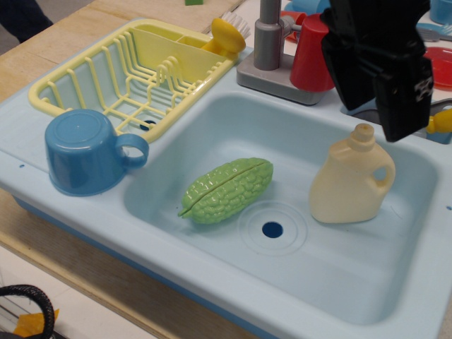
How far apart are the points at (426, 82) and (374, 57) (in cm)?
4.5
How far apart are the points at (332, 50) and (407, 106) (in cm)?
6.5
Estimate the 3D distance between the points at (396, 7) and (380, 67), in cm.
3.3
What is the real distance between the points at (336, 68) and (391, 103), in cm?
6.4
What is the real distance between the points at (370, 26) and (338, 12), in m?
0.021
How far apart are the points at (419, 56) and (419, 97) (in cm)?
2.4
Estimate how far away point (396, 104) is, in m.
0.241
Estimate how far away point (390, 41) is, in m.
0.232
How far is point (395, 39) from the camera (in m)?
0.232
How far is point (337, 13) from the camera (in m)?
0.250
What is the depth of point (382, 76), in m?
0.237
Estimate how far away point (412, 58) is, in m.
0.215
